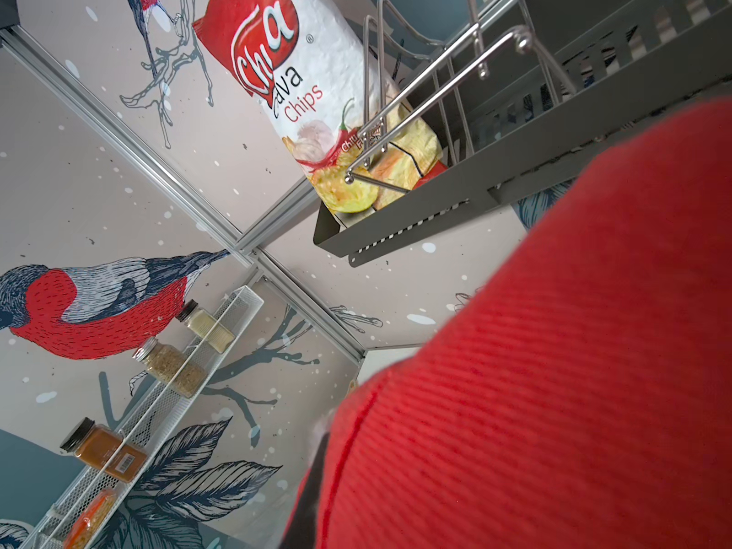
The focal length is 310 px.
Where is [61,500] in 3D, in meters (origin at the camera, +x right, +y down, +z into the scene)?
(-0.476, 0.328, 0.460)

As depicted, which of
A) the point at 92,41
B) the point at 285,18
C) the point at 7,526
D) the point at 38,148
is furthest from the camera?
the point at 38,148

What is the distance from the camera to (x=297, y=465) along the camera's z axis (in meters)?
0.738

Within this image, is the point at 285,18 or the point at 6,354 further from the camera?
the point at 6,354

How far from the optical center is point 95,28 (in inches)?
18.81

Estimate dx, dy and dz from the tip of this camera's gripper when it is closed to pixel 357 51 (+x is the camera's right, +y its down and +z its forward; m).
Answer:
(-0.003, -0.206, 0.134)

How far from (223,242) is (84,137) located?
1.036ft

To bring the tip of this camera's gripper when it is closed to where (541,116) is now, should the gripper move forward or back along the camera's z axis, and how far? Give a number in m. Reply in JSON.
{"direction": "forward", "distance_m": 0.090}

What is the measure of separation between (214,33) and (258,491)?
770mm

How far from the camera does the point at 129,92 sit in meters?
0.547

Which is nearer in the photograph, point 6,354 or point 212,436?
point 6,354

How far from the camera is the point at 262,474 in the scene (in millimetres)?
683

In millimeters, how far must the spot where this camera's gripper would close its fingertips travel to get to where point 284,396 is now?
725

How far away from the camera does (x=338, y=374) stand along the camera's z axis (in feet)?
2.851

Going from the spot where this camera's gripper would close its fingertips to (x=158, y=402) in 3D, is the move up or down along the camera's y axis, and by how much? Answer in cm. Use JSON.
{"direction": "down", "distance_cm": 16.3}

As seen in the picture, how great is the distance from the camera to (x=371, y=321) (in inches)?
31.19

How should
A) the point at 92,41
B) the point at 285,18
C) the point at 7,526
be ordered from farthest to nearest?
the point at 92,41 → the point at 7,526 → the point at 285,18

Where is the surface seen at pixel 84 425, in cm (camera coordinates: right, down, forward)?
(-41.2, 20.7, 43.3)

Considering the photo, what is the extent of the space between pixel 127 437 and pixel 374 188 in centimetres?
50.9

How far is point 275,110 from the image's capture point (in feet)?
0.950

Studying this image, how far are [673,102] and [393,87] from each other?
0.569 feet

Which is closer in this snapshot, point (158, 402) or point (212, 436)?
point (158, 402)

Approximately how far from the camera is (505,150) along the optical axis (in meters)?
0.209

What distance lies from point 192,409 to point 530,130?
28.21 inches

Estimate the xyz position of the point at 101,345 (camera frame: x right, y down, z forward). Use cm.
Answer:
(-48.9, 12.2, 54.7)

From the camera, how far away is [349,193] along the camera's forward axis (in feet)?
1.037
